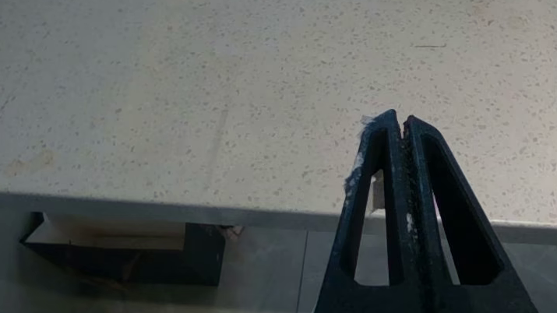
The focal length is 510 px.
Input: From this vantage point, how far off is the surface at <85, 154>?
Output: about 15.9 inches
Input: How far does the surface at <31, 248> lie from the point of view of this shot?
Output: about 45.1 inches
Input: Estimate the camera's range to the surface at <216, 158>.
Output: about 15.0 inches
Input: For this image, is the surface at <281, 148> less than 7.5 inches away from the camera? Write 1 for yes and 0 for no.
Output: 0
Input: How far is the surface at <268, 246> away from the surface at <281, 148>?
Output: about 37.4 inches
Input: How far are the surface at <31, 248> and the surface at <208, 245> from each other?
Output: about 14.3 inches
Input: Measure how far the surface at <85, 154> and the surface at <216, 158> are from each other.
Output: about 4.0 inches
